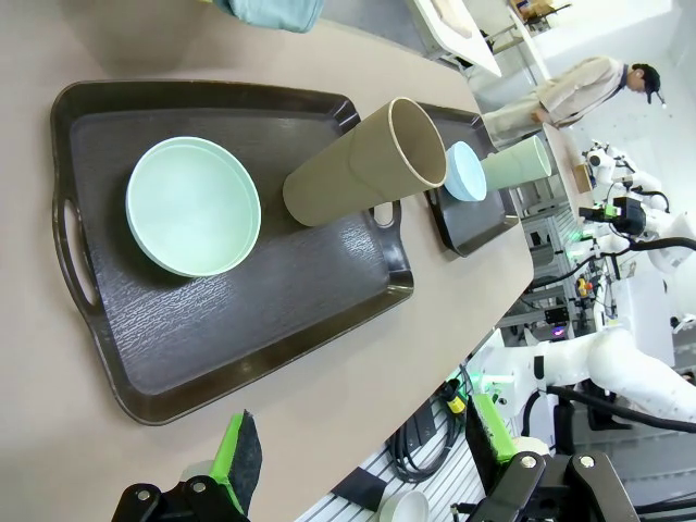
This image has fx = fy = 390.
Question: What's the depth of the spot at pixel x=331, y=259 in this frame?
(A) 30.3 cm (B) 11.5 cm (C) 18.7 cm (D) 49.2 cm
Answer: (D)

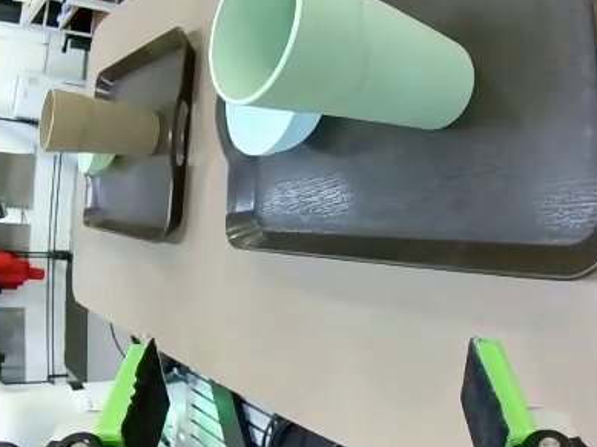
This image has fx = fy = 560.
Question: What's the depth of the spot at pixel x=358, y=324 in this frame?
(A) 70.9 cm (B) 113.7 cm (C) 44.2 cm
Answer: (C)

